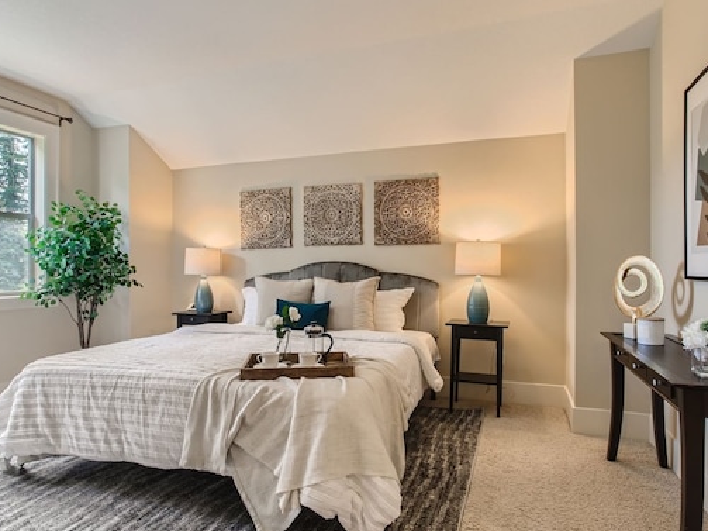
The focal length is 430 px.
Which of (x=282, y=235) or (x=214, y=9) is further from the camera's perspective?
(x=282, y=235)

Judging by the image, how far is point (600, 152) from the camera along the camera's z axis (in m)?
3.01

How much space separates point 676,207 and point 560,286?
1321 millimetres

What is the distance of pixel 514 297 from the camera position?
382cm

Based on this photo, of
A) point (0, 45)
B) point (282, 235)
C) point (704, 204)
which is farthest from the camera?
point (282, 235)

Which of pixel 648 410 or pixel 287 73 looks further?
pixel 287 73

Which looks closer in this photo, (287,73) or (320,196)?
(287,73)

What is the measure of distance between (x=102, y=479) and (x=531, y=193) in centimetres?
375

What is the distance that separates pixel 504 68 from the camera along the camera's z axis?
326 cm

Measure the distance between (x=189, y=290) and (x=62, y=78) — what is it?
2.38m

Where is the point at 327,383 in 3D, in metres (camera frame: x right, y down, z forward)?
(-0.12, 0.55, 1.97)

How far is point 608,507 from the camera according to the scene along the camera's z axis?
2047mm

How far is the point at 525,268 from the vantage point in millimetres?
3786

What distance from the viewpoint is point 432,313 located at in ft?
12.9

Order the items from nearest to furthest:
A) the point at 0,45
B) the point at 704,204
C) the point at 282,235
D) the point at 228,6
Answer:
the point at 704,204 → the point at 228,6 → the point at 0,45 → the point at 282,235

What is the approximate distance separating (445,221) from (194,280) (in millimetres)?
2955

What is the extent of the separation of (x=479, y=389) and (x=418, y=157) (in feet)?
7.42

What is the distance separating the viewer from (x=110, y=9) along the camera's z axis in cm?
285

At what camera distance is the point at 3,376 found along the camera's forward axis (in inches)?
152

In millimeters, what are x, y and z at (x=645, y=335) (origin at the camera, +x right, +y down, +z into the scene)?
(1539, 372, 2224)

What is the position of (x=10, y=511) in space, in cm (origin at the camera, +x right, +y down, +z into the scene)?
(-163, 117, 205)

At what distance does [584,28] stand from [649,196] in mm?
1220

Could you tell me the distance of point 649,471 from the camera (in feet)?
7.96
